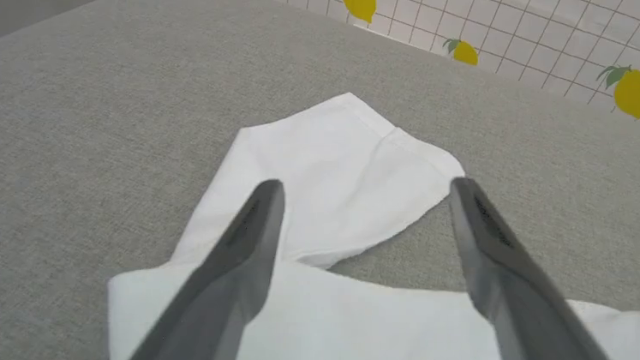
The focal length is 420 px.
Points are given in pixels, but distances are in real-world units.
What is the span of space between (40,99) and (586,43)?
0.870 m

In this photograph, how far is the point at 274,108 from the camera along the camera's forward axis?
0.278 m

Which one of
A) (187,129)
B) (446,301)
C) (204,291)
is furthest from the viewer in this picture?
(187,129)

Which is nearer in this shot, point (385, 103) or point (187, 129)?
point (187, 129)

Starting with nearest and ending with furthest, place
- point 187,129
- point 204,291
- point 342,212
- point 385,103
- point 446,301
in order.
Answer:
point 204,291 < point 446,301 < point 342,212 < point 187,129 < point 385,103

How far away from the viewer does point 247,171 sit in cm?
22.4

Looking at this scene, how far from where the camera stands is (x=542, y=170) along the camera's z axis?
267 millimetres

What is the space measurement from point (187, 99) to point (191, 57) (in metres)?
0.055

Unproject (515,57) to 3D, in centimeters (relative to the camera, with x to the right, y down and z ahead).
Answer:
(40.5, -25.4, 82.8)

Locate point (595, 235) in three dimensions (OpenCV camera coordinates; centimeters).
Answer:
(15.8, 3.2, 22.8)

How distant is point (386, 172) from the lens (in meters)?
0.238

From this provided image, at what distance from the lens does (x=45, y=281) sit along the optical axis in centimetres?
17.7

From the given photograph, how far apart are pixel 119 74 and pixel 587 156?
0.333m

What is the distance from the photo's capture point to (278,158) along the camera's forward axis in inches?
9.21

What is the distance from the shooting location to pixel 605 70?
2.523ft

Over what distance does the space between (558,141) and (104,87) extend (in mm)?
317

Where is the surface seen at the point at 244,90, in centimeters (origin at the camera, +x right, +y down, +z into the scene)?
(-5.1, -6.2, 28.9)

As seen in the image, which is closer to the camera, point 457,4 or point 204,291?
point 204,291

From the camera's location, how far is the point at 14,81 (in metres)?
0.270

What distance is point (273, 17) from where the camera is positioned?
1.282ft

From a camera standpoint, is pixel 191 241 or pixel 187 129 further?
pixel 187 129

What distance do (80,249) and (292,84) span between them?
0.172m

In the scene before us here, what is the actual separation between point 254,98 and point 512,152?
0.589 ft
